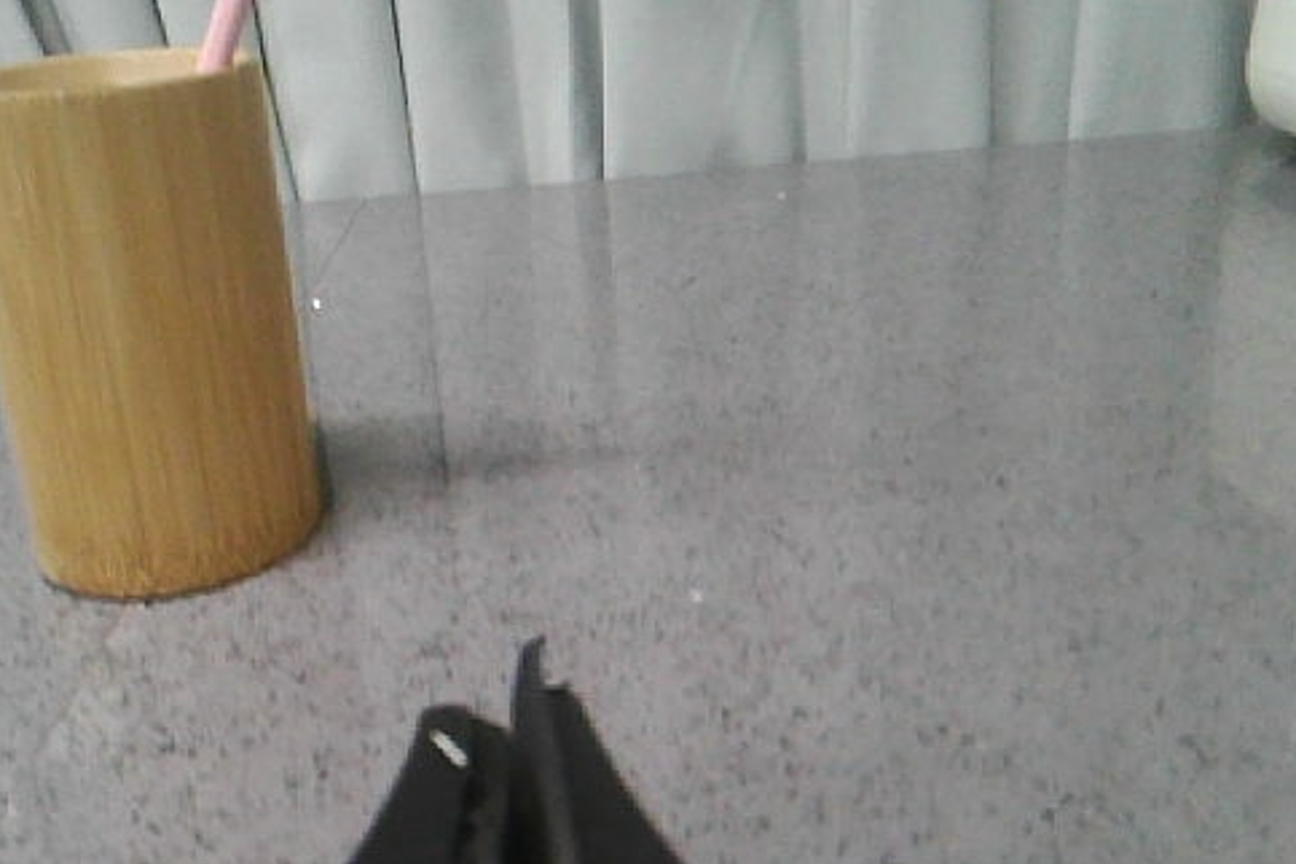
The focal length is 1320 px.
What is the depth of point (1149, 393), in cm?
41.3
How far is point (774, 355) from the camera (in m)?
0.477
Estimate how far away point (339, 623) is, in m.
0.330
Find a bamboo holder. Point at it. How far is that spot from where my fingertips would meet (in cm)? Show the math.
Where the fingertips would meet: pixel (513, 801), depth: about 11.7 cm
Bamboo holder: pixel (108, 175), depth: about 30.7 cm
Ahead = object depth - fingertip depth = 30.7 - 11.7 = 19.0 cm
Right of the fingertips: about -8.9 cm
Down from the fingertips: about -9.3 cm
Distance = sqrt(ahead^2 + right^2 + down^2) = sqrt(19.0^2 + (-8.9)^2 + (-9.3)^2) = 22.9 cm
